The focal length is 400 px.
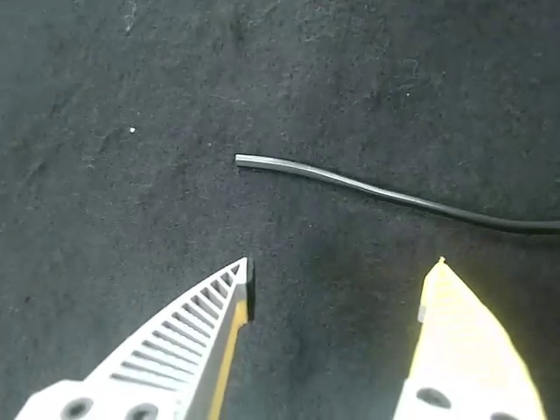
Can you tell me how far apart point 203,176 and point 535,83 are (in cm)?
12.6

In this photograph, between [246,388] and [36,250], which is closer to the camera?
[246,388]

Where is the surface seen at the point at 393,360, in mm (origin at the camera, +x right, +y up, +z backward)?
(43, -55, -141)

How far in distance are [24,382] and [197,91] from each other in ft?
0.495

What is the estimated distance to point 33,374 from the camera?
6.99 inches

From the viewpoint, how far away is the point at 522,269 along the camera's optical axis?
133 mm

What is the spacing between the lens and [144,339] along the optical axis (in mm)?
91

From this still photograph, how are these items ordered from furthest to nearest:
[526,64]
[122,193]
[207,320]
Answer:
[122,193] > [526,64] > [207,320]

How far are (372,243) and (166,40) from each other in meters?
0.123

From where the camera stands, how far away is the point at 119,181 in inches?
6.91

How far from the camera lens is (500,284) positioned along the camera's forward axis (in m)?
0.135

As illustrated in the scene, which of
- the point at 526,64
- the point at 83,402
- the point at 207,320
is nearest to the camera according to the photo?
the point at 83,402

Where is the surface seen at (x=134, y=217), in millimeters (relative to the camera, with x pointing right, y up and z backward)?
(-59, -5, -172)

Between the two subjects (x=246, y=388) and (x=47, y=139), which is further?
(x=47, y=139)

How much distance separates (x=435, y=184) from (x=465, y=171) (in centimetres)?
1.1

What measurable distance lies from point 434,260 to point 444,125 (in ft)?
0.158

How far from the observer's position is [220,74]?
16.7 centimetres

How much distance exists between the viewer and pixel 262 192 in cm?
15.8

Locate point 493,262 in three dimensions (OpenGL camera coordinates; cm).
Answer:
(7.6, -1.9, -13.6)

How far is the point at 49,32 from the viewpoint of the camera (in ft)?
0.628

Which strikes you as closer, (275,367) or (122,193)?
(275,367)

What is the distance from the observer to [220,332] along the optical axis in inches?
3.80

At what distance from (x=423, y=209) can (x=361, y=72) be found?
5.7cm
